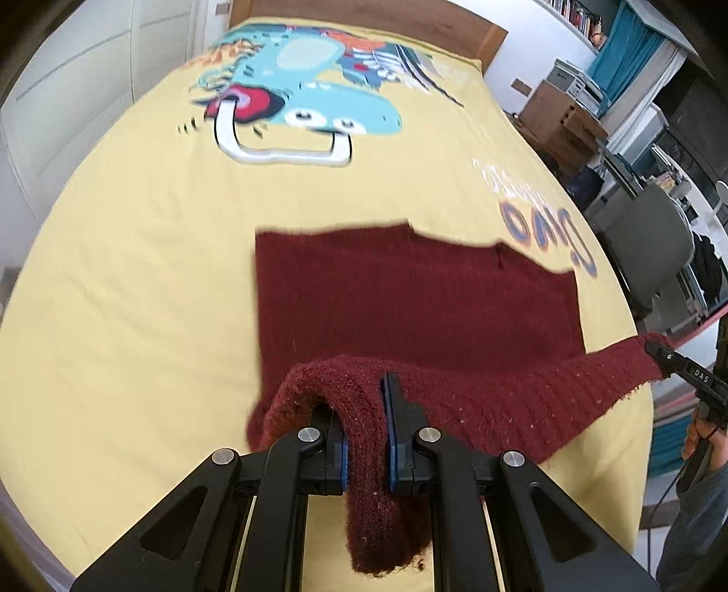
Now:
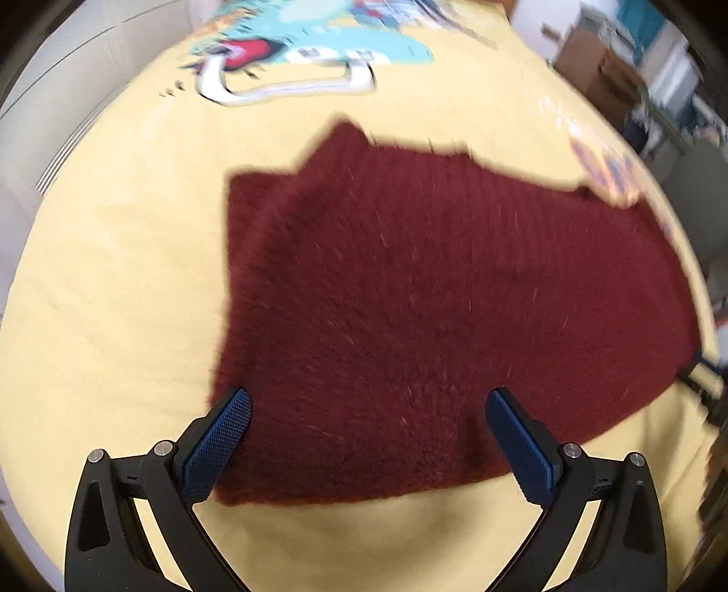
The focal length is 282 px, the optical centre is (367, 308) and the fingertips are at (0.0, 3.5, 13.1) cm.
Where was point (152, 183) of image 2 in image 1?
[187, 218]
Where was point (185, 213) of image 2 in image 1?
[219, 249]
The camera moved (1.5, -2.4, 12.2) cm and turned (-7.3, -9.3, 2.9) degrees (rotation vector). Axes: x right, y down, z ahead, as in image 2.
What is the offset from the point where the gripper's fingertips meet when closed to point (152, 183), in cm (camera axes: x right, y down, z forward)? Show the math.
In image 1: (187, 218)
Lens distortion: too large to triangulate
Depth by eye ≈ 18.9 cm
Right of the camera ≈ -20.5 cm
Down from the camera ≈ -11.9 cm
From the fingertips = (right, down, depth) - fingertips = (-20.5, -11.9, 18.9) - (0.0, 3.5, 13.1) = (-20.5, -15.4, 5.8) cm
If I closed now, would that point be between the fingertips? no
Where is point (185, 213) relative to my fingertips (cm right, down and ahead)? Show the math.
In image 1: (219, 249)
Lens distortion: too large to triangulate
Depth by eye ≈ 18.0 cm
Right of the camera ≈ -14.4 cm
Down from the camera ≈ -7.5 cm
From the fingertips = (right, down, depth) - fingertips = (-14.4, -7.5, 18.0) - (0.0, 3.5, 13.1) = (-14.4, -11.0, 4.9) cm
If I closed now, would that point be between the fingertips? no
